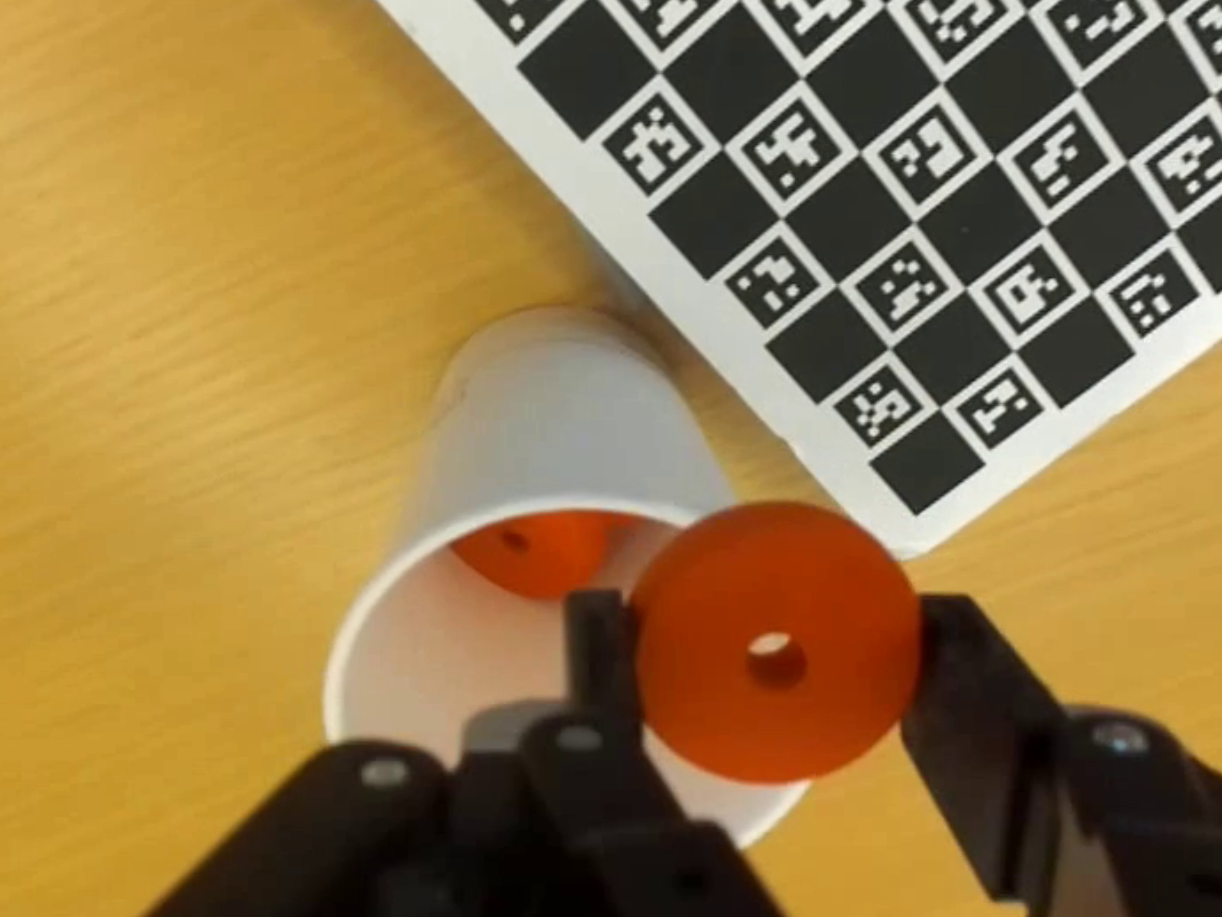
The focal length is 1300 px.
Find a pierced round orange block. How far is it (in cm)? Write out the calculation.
Pixel: (774, 603)
Opposite edges: (767, 502), (791, 781)
Span in pixels = √((791 − 767)² + (781 − 502)²) = 280 px
Actual span ≈ 3.6 cm
Depth = focal length × actual span / span in pixels = 1300 × 3.6 / 280 = 16.7 cm
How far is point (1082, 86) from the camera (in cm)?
26.0
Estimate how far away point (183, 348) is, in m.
0.303
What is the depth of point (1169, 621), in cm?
35.2
